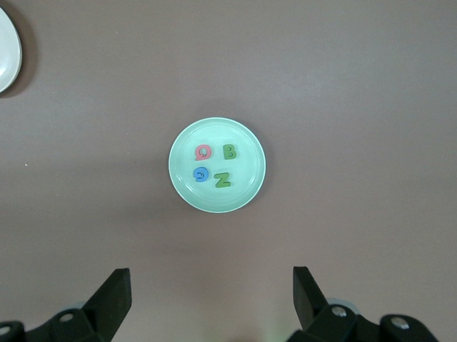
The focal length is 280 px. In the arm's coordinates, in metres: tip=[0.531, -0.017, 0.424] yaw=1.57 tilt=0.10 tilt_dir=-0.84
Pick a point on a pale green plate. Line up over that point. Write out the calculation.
Pale green plate: pixel (216, 162)
Where the gripper would land: (238, 163)
Error right in the picture ~ -0.046 m
Error up in the picture ~ 0.003 m
Picture right, in the arm's axes = (cos(yaw), sin(yaw)) = (cos(1.57), sin(1.57)) = (0.001, 1.000)
Picture up, in the arm's axes = (-sin(yaw), cos(yaw)) = (-1.000, 0.001)
Move = error right * picture right + error up * picture up = -0.046 * (0.001, 1.000) + 0.003 * (-1.000, 0.001) = (-0.003, -0.046) m
Target = tip + move = (0.531, -0.017) + (-0.003, -0.046) = (0.528, -0.063) m
Distance to move = sqrt((-0.003)**2 + (-0.046)**2) = 0.046 m
Lined up before moving (within 0.02 m)? 0.046 >= 0.02, so no
